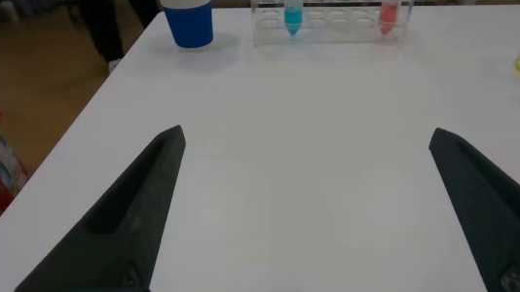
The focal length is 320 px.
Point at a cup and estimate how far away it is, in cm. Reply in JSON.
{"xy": [187, 1], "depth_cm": 42.2}
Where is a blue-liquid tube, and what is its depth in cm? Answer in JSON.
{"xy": [291, 24], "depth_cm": 47.6}
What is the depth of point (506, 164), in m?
0.309
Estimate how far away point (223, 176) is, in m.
0.299
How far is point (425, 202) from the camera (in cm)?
27.6
